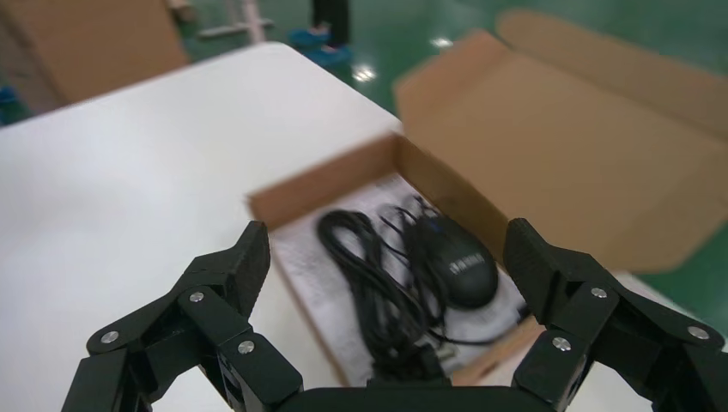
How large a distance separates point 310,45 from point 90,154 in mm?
2052

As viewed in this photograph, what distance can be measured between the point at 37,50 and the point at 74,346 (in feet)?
3.13

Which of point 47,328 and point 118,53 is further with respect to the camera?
point 118,53

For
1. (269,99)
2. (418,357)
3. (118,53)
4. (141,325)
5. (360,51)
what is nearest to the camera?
(141,325)

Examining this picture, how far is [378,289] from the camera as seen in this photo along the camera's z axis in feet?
1.01

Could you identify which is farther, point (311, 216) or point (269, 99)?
point (269, 99)

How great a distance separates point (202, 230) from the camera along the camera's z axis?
0.40 m

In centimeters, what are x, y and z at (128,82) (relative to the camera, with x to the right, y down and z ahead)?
(-71.1, -38.1, 110.9)

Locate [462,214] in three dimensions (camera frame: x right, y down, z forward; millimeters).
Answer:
(93, 4, 362)

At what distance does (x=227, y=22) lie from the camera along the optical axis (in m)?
2.67

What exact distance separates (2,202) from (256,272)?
525 millimetres

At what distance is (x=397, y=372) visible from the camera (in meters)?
0.26

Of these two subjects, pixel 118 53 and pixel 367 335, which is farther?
pixel 118 53

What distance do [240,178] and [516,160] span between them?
0.30 m

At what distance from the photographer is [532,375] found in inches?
2.81

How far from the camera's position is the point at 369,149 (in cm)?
38.9

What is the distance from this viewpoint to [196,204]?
423 mm

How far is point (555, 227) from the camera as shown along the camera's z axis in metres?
0.30

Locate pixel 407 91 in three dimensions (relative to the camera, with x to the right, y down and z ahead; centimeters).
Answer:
(4.1, -12.0, 37.7)

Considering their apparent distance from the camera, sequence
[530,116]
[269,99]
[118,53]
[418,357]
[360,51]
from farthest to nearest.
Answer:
[360,51], [118,53], [269,99], [530,116], [418,357]

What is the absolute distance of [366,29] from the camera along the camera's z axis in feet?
8.25

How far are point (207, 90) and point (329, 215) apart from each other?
37.6 cm

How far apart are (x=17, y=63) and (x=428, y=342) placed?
4.203ft
